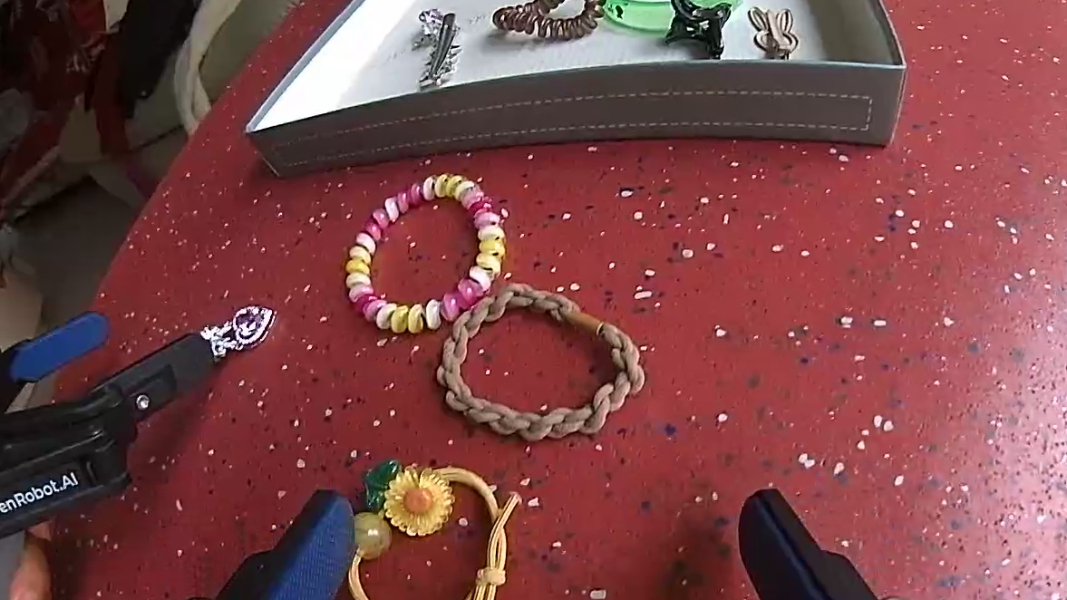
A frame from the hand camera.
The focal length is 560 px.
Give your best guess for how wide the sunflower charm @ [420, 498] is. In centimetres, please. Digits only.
1.8
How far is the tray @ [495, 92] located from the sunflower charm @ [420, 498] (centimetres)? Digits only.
14.3
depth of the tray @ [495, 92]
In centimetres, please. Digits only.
19.1
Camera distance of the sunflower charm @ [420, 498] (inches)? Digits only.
5.7
